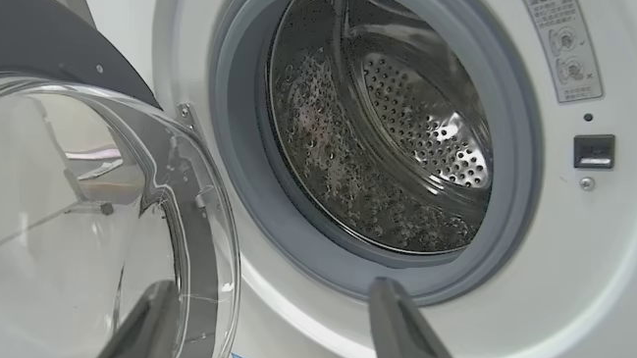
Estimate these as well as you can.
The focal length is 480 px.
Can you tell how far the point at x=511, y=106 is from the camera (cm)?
33.6 centimeters
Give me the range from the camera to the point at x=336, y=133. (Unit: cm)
68.8 centimeters
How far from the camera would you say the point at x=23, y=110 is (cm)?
30.5 centimeters
